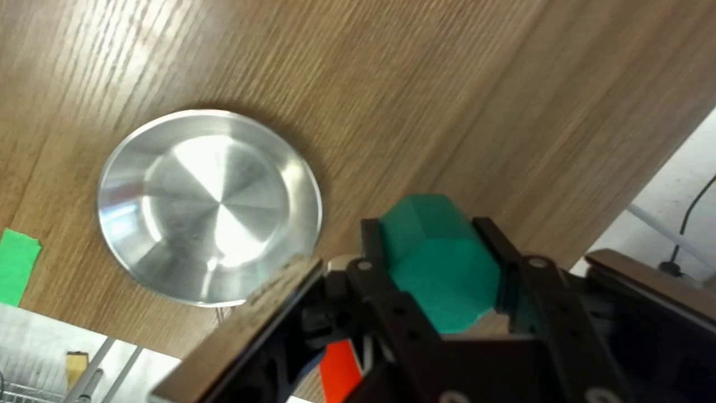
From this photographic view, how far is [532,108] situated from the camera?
0.291 meters

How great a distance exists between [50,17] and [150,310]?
204 mm

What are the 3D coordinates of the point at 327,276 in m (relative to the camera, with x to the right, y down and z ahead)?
(-0.010, 0.023, 0.129)

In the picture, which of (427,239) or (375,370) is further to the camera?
(427,239)

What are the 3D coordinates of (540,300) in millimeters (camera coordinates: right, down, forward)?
(44, 24, 101)

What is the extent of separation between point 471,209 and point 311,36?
0.170m

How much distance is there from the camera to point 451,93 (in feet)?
0.911

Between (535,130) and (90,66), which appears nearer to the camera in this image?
(90,66)

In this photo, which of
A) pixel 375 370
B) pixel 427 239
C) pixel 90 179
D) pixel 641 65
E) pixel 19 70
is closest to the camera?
pixel 375 370

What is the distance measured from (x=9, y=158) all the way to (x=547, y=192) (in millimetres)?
370

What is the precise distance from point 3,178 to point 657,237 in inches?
58.73

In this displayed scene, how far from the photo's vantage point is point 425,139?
288 millimetres

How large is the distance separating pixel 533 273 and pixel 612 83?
9.39 inches

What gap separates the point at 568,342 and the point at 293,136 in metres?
0.220

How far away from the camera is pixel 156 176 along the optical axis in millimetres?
268

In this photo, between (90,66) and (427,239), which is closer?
(427,239)

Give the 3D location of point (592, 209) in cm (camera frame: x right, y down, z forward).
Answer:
(18.9, 0.5, 33.5)

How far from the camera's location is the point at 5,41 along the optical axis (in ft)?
0.746

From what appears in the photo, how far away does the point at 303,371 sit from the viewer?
11.6 cm

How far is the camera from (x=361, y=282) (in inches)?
4.61

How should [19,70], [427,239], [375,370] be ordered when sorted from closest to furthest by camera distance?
1. [375,370]
2. [427,239]
3. [19,70]

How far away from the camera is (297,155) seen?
0.853ft

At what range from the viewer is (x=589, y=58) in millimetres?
282
